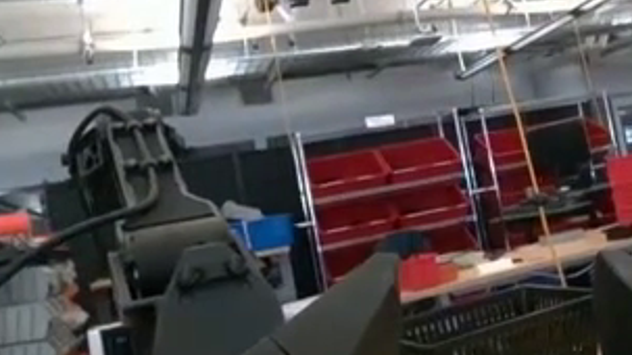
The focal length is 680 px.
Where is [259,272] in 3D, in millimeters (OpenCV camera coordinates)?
(-26, 48, 350)

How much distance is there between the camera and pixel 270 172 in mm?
4580

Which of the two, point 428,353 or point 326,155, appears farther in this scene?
point 326,155

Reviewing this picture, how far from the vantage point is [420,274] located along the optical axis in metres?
2.65

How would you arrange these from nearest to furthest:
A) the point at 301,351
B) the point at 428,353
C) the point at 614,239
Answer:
1. the point at 301,351
2. the point at 428,353
3. the point at 614,239

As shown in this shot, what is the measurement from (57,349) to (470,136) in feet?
9.49

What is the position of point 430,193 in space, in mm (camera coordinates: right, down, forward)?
(766, 104, 4391)

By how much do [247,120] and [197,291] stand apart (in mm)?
4630

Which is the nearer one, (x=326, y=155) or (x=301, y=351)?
(x=301, y=351)

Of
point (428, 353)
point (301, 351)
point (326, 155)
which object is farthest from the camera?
point (326, 155)

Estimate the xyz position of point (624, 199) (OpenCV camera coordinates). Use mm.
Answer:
(1392, 102, 2862)

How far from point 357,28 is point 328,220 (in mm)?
1415

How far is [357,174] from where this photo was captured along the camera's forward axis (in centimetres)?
445.5

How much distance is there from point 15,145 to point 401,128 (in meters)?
2.71

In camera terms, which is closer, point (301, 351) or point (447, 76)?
point (301, 351)

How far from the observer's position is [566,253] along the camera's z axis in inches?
103.64

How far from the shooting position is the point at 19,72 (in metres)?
4.60

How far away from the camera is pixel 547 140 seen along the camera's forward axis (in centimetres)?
422.3

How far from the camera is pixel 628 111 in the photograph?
4.82 m

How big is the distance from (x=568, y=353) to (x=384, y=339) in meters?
0.42

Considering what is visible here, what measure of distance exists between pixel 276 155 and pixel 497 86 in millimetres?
1809

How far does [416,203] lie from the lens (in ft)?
14.30

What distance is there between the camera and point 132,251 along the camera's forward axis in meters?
0.41
